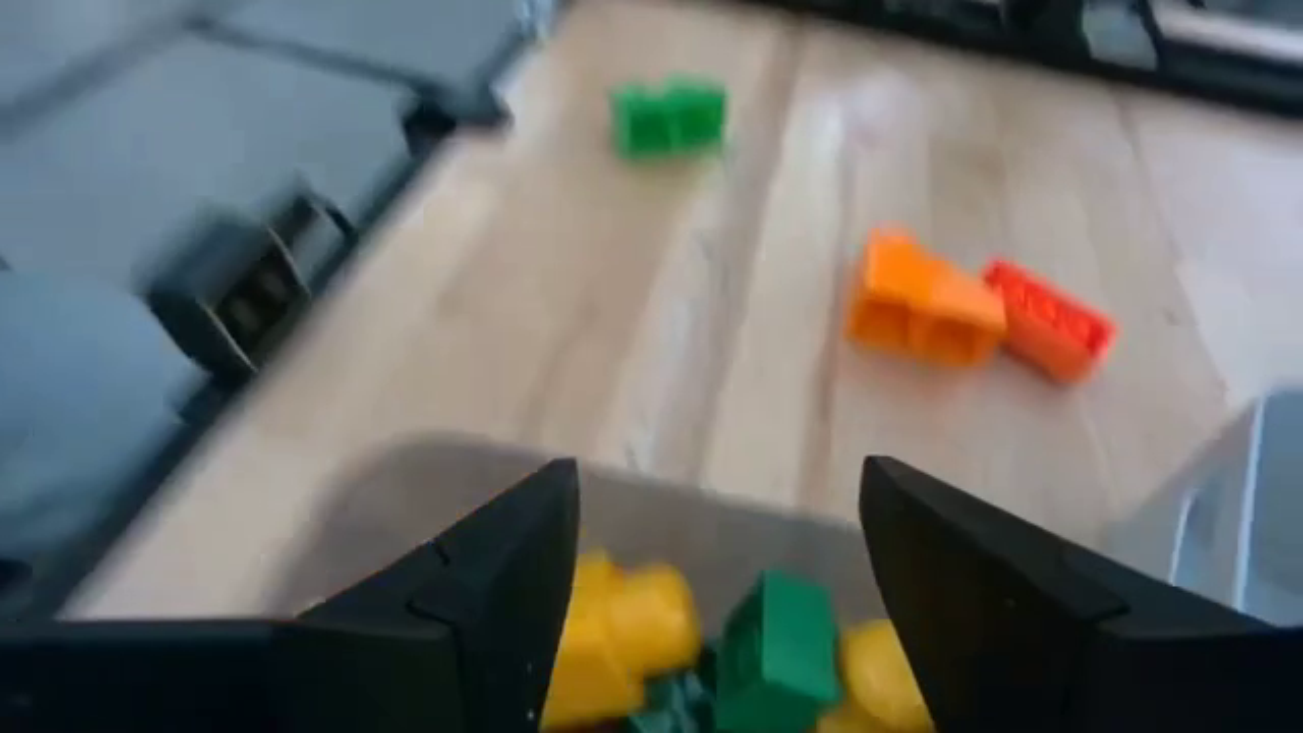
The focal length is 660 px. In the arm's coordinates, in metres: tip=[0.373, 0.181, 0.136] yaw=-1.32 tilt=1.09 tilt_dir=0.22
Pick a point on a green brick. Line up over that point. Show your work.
Green brick: pixel (780, 689)
Spot straight below the gripper: (677, 650)
Error right in the picture: about 0.023 m
Error up in the picture: about -0.011 m
Picture right, in the arm's axes = (cos(yaw), sin(yaw)) = (cos(-1.32), sin(-1.32)) = (0.248, -0.969)
Picture up, in the arm's axes = (-sin(yaw), cos(yaw)) = (0.969, 0.248)
Move = error right * picture right + error up * picture up = 0.023 * (0.248, -0.969) + (-0.011) * (0.969, 0.248) = (-0.005, -0.025) m
Goal = tip + move = (0.373, 0.181) + (-0.005, -0.025) = (0.368, 0.156) m
Length of the move = sqrt((-0.005)^2 + (-0.025)^2) = 0.025 m
Already lined up (within 0.02 m)? 0.025 >= 0.02, so no
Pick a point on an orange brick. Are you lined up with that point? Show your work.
Orange brick: pixel (1061, 332)
Spot straight below the gripper: (677, 650)
Error right in the picture: about 0.180 m
Error up in the picture: about 0.154 m
Picture right, in the arm's axes = (cos(yaw), sin(yaw)) = (cos(-1.32), sin(-1.32)) = (0.248, -0.969)
Picture up, in the arm's axes = (-sin(yaw), cos(yaw)) = (0.969, 0.248)
Move = error right * picture right + error up * picture up = 0.180 * (0.248, -0.969) + 0.154 * (0.969, 0.248) = (0.194, -0.136) m
Goal = tip + move = (0.373, 0.181) + (0.194, -0.136) = (0.567, 0.045) m
Length of the move = sqrt(0.194^2 + (-0.136)^2) = 0.237 m
Lined up (within 0.02 m)? 0.237 >= 0.02, so no
